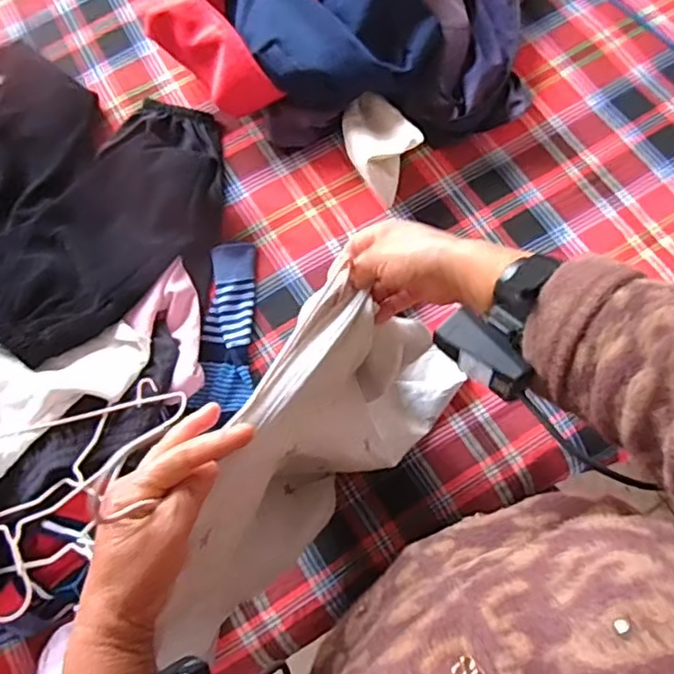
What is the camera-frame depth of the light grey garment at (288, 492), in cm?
58.7
